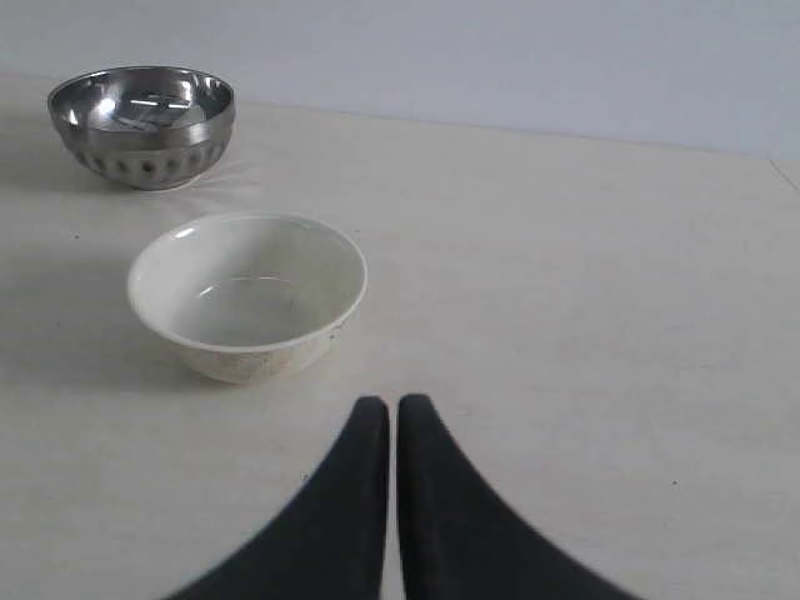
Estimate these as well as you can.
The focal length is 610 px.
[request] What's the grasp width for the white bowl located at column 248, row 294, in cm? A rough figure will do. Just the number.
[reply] 12
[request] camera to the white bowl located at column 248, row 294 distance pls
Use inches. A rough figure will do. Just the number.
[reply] 16
